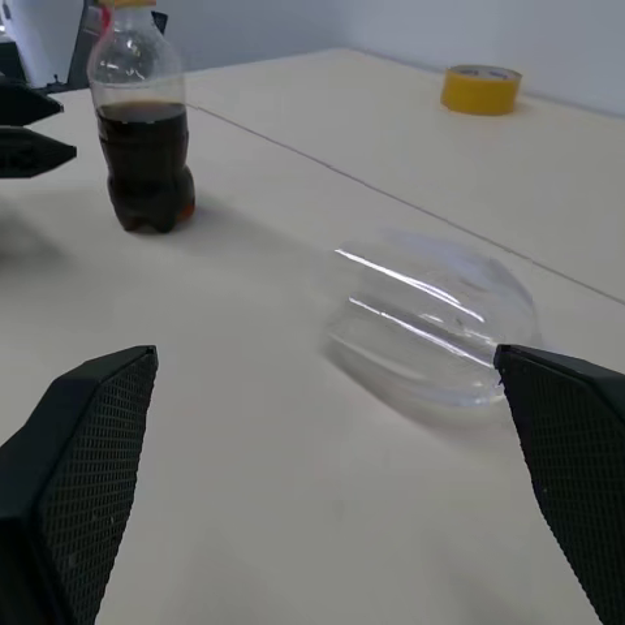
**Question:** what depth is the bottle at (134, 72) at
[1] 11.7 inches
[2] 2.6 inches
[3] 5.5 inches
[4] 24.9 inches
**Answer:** [1] 11.7 inches

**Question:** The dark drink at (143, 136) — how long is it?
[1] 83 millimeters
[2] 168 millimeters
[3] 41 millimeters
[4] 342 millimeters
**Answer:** [1] 83 millimeters

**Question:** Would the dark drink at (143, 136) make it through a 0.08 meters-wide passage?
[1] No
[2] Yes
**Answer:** [2] Yes

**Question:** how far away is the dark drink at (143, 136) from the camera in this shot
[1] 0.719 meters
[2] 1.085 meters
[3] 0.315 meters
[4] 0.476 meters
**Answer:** [3] 0.315 meters

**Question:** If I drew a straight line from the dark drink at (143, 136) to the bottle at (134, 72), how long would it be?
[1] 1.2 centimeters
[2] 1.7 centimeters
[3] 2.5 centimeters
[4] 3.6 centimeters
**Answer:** [4] 3.6 centimeters

